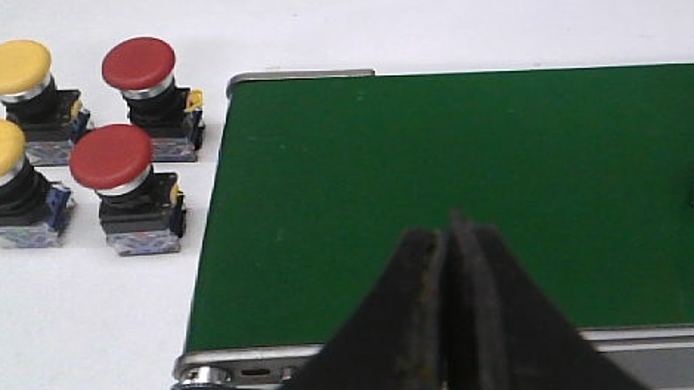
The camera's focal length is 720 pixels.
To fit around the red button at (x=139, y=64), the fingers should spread 3.7 centimetres.
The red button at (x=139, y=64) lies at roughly 39.0 centimetres from the camera.
